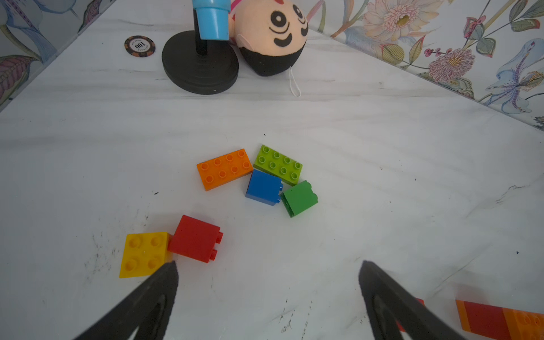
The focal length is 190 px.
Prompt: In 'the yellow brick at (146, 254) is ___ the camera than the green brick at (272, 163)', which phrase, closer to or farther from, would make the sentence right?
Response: Closer to

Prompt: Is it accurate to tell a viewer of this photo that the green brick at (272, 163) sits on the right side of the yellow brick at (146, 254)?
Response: Yes

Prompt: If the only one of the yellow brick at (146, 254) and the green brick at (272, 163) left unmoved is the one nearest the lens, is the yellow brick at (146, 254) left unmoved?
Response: Yes

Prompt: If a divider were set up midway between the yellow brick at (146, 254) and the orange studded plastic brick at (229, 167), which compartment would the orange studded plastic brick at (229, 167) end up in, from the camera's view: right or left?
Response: Right

